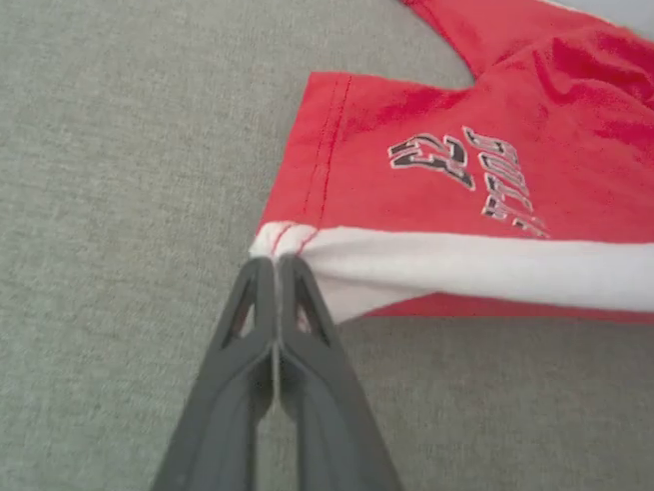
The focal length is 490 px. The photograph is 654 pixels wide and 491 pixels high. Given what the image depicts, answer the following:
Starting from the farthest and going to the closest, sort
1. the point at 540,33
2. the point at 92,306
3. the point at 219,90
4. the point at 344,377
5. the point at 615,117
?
the point at 540,33, the point at 615,117, the point at 219,90, the point at 92,306, the point at 344,377

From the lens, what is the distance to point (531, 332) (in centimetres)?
21.0

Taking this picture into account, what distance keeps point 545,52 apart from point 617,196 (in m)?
0.103

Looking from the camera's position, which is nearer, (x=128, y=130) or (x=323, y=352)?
(x=323, y=352)

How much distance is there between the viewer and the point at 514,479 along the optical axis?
0.183 m

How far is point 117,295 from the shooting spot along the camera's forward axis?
165 millimetres

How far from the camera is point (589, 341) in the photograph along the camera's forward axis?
0.217m

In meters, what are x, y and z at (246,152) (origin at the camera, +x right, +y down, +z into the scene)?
(-0.034, -0.039, 0.205)

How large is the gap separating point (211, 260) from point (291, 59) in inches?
4.76

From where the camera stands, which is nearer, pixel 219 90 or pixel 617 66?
pixel 219 90

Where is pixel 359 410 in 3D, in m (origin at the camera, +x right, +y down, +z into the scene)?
(0.005, 0.023, 0.070)

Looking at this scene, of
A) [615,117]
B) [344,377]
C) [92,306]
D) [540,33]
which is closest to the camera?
[344,377]

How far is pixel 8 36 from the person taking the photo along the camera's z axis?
0.655 feet

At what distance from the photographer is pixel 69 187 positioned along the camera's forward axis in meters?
0.175

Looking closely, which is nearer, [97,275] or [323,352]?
[323,352]

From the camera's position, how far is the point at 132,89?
0.204 metres

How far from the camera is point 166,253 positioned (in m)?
0.176

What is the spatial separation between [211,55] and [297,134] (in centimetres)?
6.5

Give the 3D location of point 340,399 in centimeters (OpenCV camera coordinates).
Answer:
(0.2, 2.2, 7.1)

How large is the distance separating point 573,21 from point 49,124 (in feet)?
1.088

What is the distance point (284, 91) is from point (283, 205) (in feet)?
0.269

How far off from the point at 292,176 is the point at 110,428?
107 mm

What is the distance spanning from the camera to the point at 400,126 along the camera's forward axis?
0.218m
